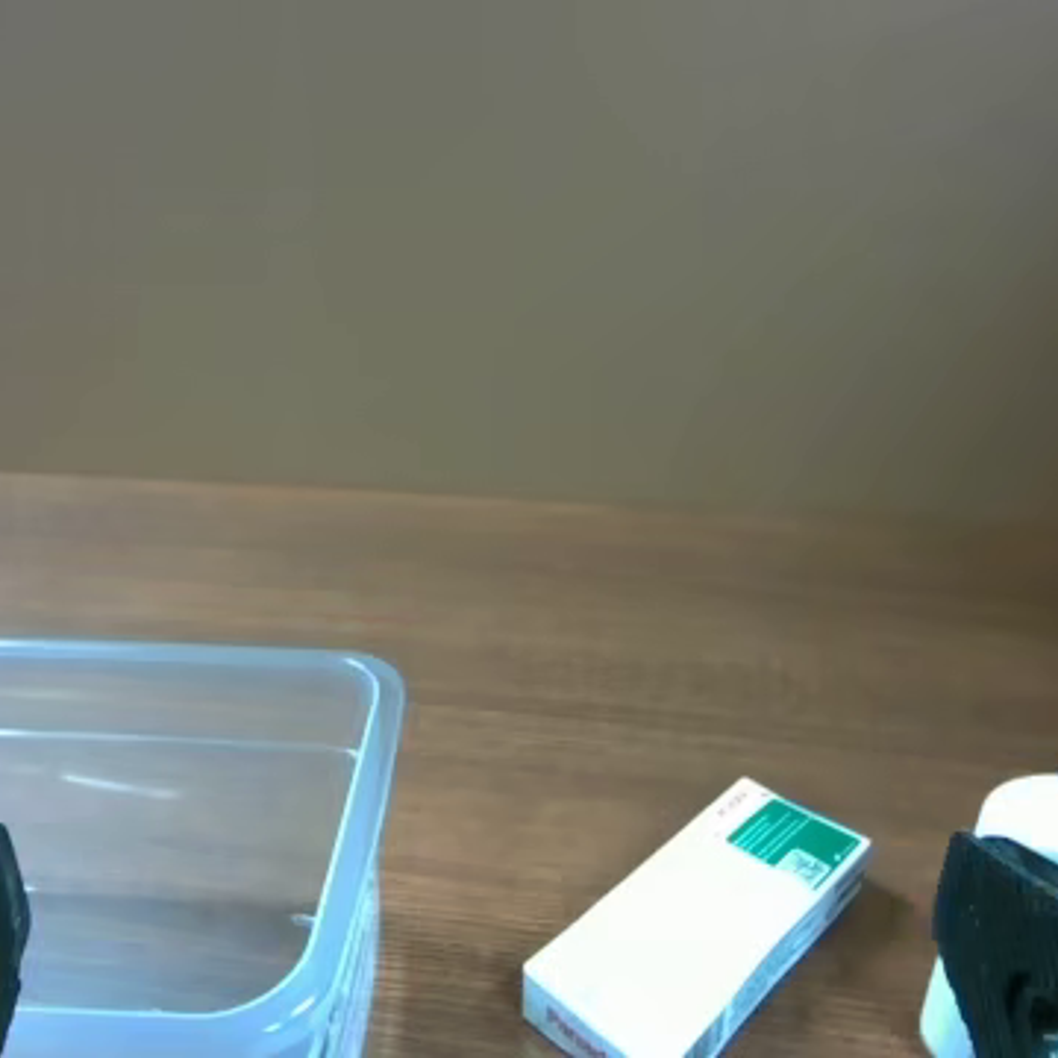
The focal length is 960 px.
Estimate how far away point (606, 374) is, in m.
0.601
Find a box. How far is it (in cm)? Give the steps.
Location: (648, 983)
Edges: (641, 864), (758, 1000)
Size in pixels = √((758 - 641)² + (1000 - 864)²) = 179 px
True size ≈ 5.2 cm
Distance = focal length · true size / size in pixels = 960 · 5.2 / 179 = 27.9 cm
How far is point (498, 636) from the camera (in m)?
0.487
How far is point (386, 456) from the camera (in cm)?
64.4
